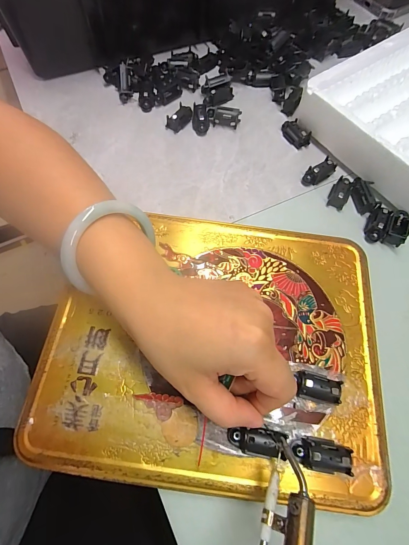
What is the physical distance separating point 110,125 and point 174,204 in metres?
0.131

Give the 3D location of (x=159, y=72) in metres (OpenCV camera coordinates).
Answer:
(-0.052, -0.233, 0.333)

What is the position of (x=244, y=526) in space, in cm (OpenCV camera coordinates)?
(2.5, 15.8, 17.8)

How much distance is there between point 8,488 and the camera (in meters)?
0.265

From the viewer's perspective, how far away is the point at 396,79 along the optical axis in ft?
1.006

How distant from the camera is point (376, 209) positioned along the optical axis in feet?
0.874

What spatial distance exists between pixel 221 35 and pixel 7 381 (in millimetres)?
478

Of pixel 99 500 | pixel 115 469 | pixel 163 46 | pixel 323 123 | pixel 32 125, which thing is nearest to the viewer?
pixel 115 469

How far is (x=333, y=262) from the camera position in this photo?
9.38 inches

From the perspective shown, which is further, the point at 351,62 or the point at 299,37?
the point at 299,37

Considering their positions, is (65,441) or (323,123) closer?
(65,441)

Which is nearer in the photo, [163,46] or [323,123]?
[323,123]

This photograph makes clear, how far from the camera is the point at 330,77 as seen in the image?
0.942ft

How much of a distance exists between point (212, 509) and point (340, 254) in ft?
0.681

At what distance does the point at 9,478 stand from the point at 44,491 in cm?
7.1

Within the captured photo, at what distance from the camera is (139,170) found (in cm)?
28.8

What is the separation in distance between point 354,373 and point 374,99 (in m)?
0.274

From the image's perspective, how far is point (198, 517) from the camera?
0.595 feet

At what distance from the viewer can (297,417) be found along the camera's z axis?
0.625 feet

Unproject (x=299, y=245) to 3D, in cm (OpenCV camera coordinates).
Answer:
(8.1, -2.3, 24.3)

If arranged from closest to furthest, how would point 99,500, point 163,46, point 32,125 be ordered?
point 32,125 → point 99,500 → point 163,46

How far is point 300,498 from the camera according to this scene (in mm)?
143

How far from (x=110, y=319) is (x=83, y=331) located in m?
0.021
